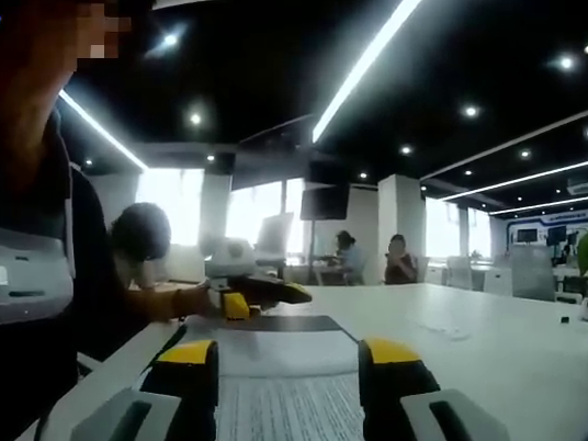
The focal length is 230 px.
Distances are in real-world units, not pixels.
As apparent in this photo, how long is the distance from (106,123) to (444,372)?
4.70m

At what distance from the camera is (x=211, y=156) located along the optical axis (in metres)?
4.23

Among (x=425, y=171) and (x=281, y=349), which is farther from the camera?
(x=425, y=171)

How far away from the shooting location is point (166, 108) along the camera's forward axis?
9.080 ft

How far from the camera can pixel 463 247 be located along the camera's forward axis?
16.145 ft

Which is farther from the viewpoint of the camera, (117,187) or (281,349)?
(117,187)

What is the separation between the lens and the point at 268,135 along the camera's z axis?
1279 mm

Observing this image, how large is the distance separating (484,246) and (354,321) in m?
6.84

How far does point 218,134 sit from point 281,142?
283.5cm

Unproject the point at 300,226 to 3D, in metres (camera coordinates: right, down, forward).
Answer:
(0.124, 0.124, 4.741)

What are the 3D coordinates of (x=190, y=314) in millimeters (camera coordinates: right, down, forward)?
(-210, 189, 407)

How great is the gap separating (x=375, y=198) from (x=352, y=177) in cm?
83.0

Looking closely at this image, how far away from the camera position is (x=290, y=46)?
1916mm

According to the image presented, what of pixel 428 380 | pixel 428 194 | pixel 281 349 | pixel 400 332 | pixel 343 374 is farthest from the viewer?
pixel 428 194

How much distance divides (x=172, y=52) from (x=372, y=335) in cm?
295.8

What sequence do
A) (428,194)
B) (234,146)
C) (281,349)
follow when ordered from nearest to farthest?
(281,349) → (234,146) → (428,194)

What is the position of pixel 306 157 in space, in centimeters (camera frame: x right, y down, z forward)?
(6.0, -29.9, 106.7)

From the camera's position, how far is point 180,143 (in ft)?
12.23

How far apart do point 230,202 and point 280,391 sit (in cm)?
477.1

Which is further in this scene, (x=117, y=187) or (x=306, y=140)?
(x=117, y=187)

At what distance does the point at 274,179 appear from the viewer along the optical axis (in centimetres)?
116.9

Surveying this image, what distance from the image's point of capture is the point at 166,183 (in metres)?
4.45

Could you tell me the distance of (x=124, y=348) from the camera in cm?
22.6
